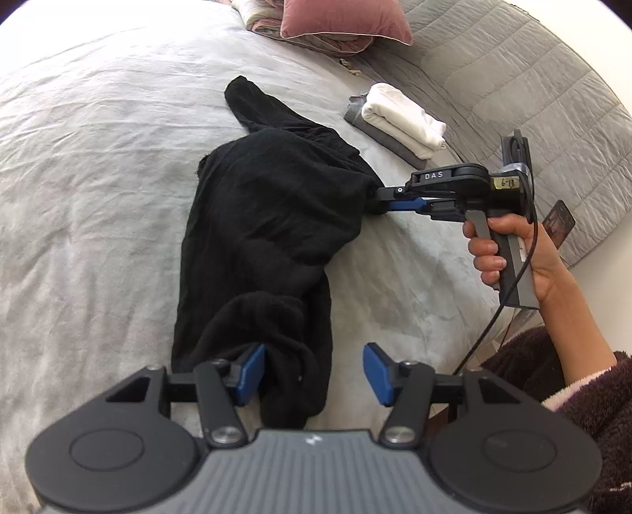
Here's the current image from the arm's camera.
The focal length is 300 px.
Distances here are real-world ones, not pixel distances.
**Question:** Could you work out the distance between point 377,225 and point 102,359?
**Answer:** That's roughly 31.6 cm.

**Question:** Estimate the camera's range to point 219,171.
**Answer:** Approximately 22.8 cm.

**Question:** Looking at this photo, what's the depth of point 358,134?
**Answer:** Close to 52.0 cm.

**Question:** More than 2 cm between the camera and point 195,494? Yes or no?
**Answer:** Yes

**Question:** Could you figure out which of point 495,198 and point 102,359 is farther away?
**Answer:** Farther: point 495,198

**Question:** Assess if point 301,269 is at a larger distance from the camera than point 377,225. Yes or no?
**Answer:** No

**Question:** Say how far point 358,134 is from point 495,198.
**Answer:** Somewhere around 34.7 cm.

